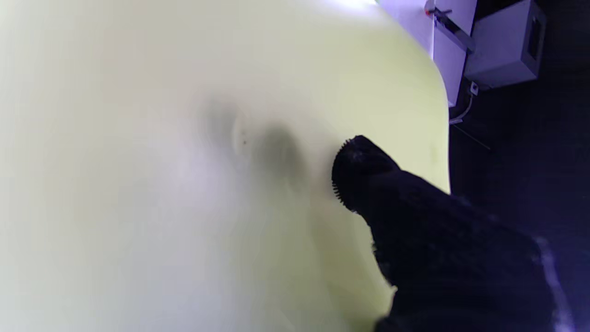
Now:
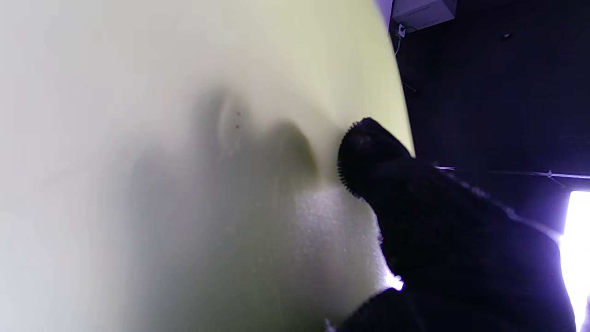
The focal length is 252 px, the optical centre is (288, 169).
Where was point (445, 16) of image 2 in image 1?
[525, 76]
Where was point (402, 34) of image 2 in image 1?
[474, 92]
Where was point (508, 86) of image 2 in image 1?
out of view
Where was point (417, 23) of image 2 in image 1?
[493, 82]
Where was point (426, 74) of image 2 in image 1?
[503, 132]
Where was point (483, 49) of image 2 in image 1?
[575, 110]
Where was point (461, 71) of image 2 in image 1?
[547, 133]
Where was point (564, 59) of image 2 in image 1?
out of view
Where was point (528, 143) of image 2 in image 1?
out of view
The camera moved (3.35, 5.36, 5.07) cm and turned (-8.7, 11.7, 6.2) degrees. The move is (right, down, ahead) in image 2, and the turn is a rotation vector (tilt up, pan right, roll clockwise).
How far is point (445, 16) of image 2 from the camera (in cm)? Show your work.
Match in image 1: (525, 76)
Lens distortion: small
Corrected for the turn = (525, 76) rotated by (8.7, -11.7, -6.2) degrees = (443, 27)
Disparity in y = 27 - 16 = 11 px
Pixels from centre = 27 - 169 = -142 px
Depth = (focal length * move down - pixels from centre * move ahead) / disparity = (252 * 5.36 - (-142) * 5.07) / 11 = (1350.72 - (-719.94)) / 11 = 2070.66 / 11 = 188.2 cm
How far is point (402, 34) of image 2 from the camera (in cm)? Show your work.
Match in image 1: (474, 92)
Lens distortion: small
Corrected for the turn = (474, 92) rotated by (8.7, -11.7, -6.2) degrees = (402, 43)
Disparity in y = 43 - 34 = 9 px, too small to triangulate
Depth ≈ 208.7 cm
